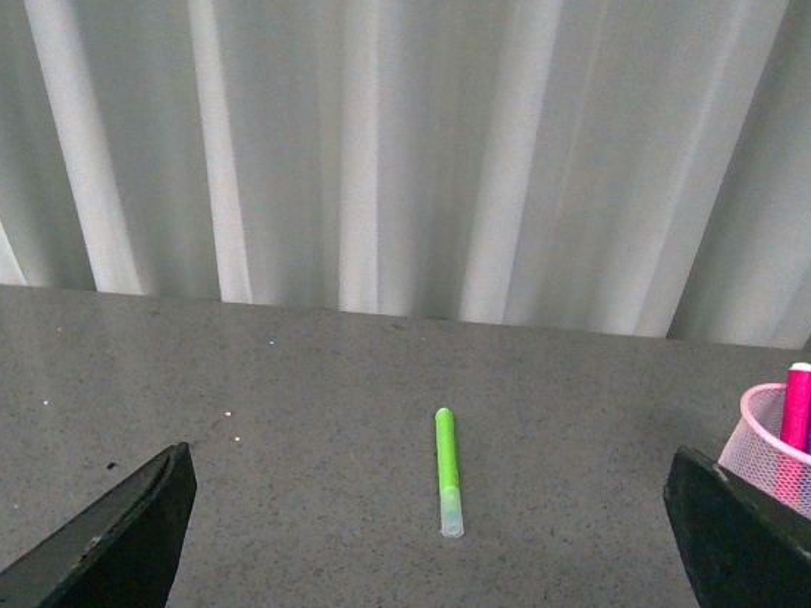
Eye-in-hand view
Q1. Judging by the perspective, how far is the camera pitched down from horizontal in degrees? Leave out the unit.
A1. 27

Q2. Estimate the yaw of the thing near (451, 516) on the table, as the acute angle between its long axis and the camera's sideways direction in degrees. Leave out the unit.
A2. 90

